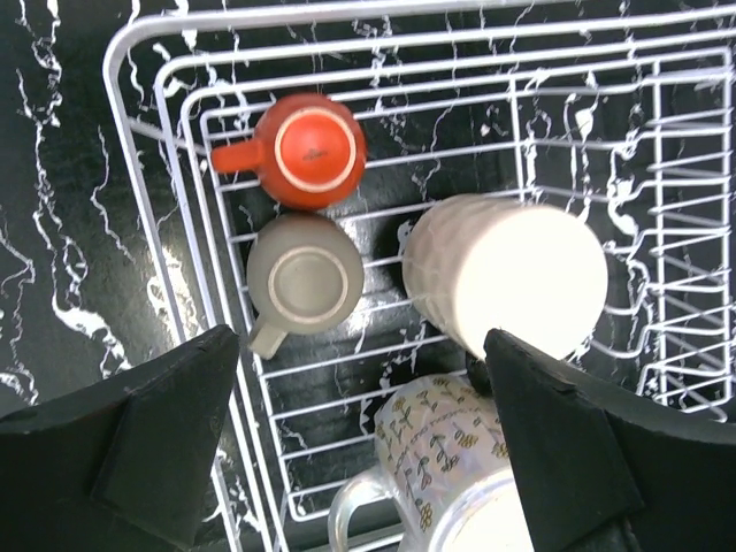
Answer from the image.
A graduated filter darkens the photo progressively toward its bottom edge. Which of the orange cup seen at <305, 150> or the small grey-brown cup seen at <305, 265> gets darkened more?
The small grey-brown cup
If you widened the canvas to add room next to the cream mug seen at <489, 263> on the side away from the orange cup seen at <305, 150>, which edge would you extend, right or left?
Right
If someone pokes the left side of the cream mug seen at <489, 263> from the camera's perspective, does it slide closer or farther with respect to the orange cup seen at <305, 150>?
Farther
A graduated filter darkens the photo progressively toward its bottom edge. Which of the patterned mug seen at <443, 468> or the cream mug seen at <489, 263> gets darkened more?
The patterned mug
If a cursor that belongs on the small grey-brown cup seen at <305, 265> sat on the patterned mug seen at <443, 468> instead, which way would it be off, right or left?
Right
